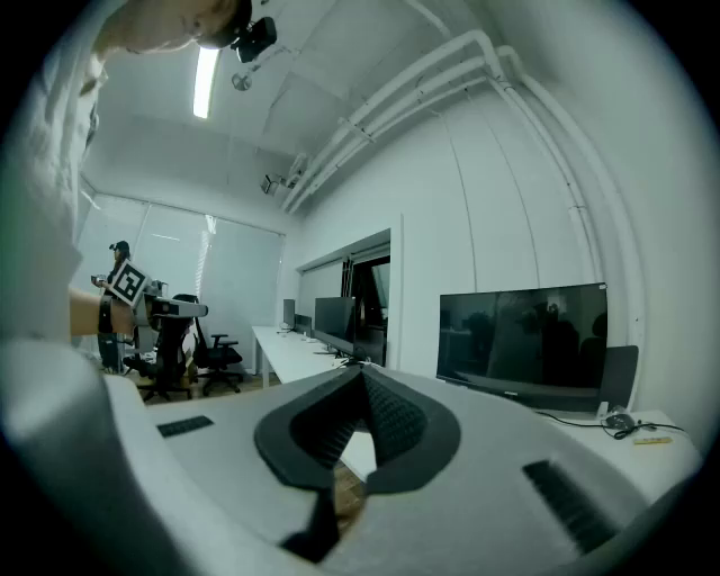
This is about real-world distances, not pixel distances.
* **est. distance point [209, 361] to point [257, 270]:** 1.6 metres
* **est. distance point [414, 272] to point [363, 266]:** 0.8 metres
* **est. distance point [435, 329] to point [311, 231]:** 2.4 metres
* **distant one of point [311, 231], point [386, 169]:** Point [311, 231]
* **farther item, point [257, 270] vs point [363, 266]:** Point [257, 270]
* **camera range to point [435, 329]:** 0.9 metres
